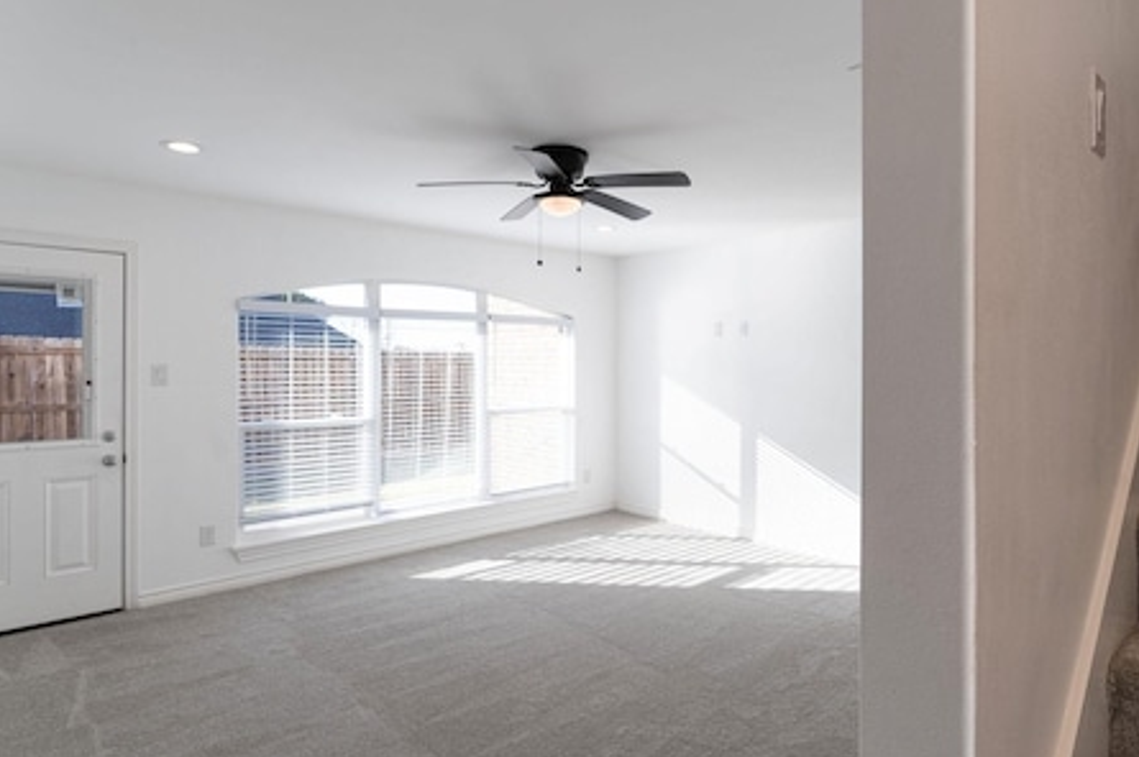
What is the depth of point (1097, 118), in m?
1.151
